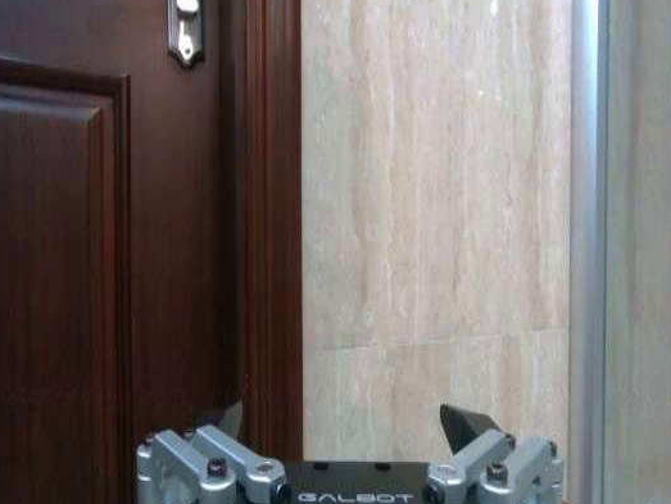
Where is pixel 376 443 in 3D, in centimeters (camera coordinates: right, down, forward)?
(5.6, 19.6, 56.8)

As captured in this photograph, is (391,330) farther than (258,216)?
Yes

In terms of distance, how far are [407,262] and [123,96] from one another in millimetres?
409

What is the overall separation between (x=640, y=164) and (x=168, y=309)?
72.0cm

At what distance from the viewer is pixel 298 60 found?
1.691 feet

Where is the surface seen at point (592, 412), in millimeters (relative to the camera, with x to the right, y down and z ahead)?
(420, 197, 692)

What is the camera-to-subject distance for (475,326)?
2.100 ft

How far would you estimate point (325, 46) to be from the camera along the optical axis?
54.8 cm

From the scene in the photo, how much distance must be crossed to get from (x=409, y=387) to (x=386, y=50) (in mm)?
351

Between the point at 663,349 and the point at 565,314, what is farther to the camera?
the point at 565,314

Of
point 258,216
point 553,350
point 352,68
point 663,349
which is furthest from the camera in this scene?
point 553,350

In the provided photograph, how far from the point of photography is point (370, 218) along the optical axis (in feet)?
1.867

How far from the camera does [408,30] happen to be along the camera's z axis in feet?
1.968

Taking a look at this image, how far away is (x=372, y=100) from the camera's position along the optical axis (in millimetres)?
574

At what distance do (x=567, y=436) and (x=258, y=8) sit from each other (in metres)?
0.696

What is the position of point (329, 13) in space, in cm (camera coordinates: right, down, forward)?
(-0.9, -23.1, 55.1)

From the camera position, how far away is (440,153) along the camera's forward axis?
61.8 centimetres

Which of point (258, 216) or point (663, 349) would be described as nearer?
point (258, 216)

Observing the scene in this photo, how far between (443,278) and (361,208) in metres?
0.152

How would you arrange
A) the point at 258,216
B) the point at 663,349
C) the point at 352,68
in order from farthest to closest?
the point at 663,349, the point at 352,68, the point at 258,216

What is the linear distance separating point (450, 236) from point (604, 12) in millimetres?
404

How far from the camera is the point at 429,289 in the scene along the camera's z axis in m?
0.607

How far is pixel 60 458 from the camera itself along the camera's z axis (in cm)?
50.5
